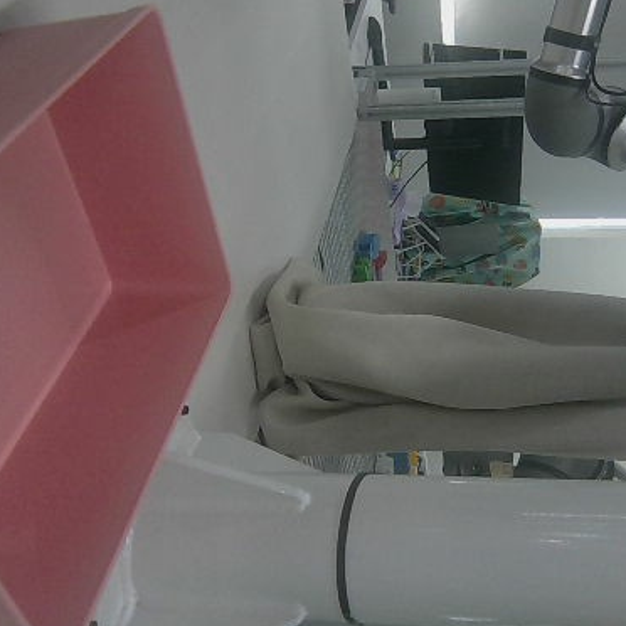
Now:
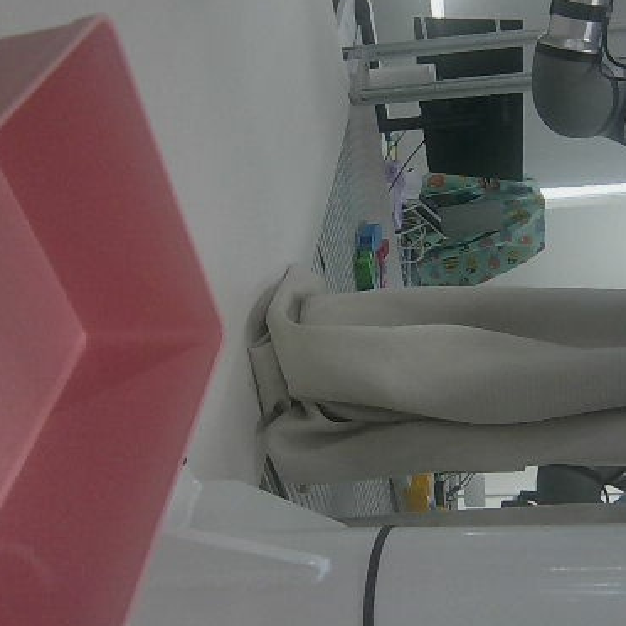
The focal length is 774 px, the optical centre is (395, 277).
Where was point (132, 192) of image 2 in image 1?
[163, 158]
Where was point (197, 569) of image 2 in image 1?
[194, 496]
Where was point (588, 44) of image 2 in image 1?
[576, 70]
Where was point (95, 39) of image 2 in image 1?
[144, 26]
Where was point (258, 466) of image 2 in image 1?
[251, 434]
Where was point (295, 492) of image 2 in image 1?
hidden
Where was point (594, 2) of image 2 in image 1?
[584, 32]
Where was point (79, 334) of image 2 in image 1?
[107, 281]
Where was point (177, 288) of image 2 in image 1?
[194, 245]
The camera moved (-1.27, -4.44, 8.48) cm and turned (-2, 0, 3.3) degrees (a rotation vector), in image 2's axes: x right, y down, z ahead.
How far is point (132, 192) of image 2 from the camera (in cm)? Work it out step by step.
In image 1: (163, 158)
Lens distortion: small
With the camera's turn undone = (163, 158) rotated by (2, 0, -3.3) degrees = (154, 144)
Parallax in y = 144 - 192 = -48 px
Pixels from centre = 144 - 277 = -133 px
Depth = (focal length * move down - pixels from centre * move ahead) / parallax = (774 * (-4.44) - (-133) * 8.48) / (-48) = (-3436.56 - (-1127.84)) / (-48) = -2308.72 / (-48) = 48.1 cm
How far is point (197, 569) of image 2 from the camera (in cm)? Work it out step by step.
In image 1: (194, 496)
Lens distortion: small
With the camera's turn undone = (194, 496) rotated by (2, 0, -3.3) degrees = (208, 478)
Parallax in y = 478 - 569 = -91 px
Pixels from centre = 478 - 277 = 201 px
Depth = (focal length * move down - pixels from centre * move ahead) / parallax = (774 * (-4.44) - 201 * 8.48) / (-91) = (-3436.56 - 1704.48) / (-91) = -5141.04 / (-91) = 56.5 cm
